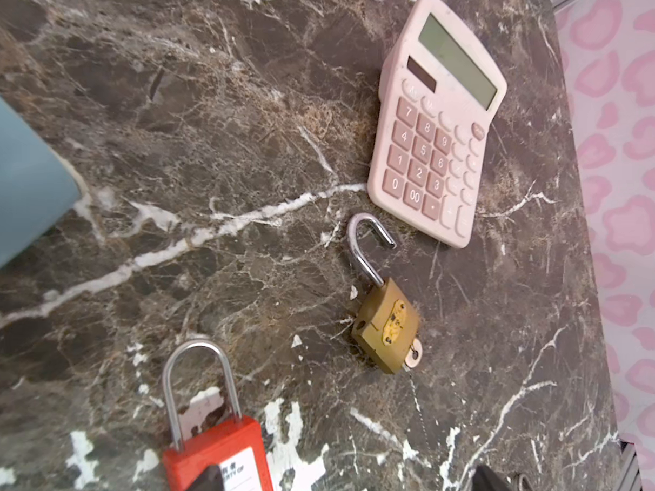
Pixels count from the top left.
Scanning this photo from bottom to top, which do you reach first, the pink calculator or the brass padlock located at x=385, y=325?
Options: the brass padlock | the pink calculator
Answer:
the brass padlock
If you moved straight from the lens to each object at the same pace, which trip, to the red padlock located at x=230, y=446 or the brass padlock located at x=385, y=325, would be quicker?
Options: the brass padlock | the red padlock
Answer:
the red padlock
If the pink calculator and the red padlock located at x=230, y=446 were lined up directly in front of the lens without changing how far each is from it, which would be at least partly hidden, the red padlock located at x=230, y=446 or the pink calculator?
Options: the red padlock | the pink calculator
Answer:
the pink calculator
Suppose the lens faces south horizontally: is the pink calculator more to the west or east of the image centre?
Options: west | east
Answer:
west
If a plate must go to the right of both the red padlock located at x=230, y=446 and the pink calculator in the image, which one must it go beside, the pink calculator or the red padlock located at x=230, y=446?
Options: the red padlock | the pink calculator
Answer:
the pink calculator
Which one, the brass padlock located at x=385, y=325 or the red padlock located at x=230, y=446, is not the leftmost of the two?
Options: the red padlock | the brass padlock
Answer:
the brass padlock
